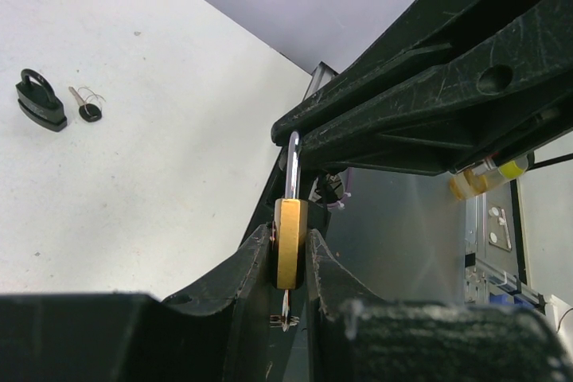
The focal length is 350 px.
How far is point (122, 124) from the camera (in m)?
0.52
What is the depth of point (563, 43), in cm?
8.8
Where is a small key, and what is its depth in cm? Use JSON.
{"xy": [88, 111], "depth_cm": 49.2}
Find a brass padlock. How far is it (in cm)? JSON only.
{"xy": [290, 206], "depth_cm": 12.0}
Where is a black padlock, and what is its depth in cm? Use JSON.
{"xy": [41, 107], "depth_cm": 42.5}
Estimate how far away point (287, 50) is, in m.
0.80
